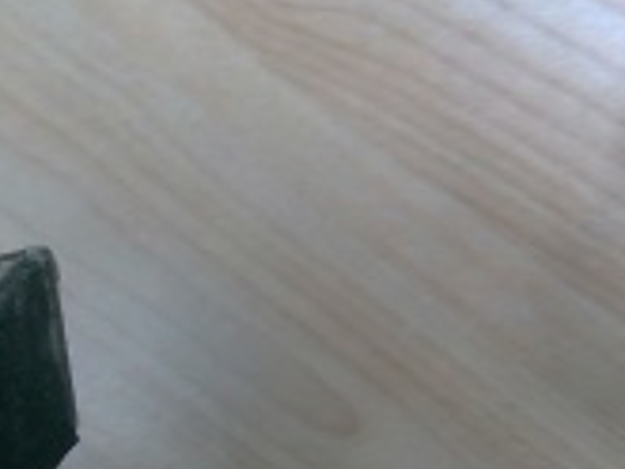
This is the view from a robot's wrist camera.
1. Which is farther from the spot the photo was taken from, pixel (51,448) or pixel (232,364)? Reply in plain English.
Pixel (232,364) is further.
2. What distance separates pixel (551,417) from the camera? Reply in plain English.
15.8 cm from the camera.
3. distance camera pixel (456,39)
Reply in plain English.
Pixel (456,39) sits about 14.4 cm away.
4. Which one is less deep in the scene, pixel (5,285) or pixel (85,183)? Reply in plain English.
Pixel (5,285).
5. So how far away from us is pixel (259,429) in this picture? Reply in plain English.
Depth: 16.1 cm.
